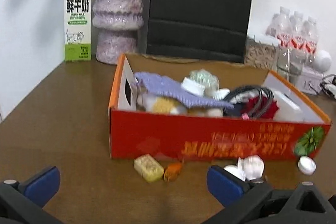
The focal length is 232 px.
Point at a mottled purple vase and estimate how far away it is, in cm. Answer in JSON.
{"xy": [119, 17], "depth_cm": 53.2}
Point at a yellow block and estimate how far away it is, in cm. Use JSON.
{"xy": [149, 168], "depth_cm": 25.8}
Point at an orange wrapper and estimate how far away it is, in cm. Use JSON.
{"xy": [173, 171], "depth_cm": 25.9}
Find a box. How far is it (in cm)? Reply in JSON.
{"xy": [216, 138], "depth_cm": 26.5}
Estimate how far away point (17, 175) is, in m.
0.25
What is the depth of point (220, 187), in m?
0.12
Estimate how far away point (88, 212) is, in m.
0.21
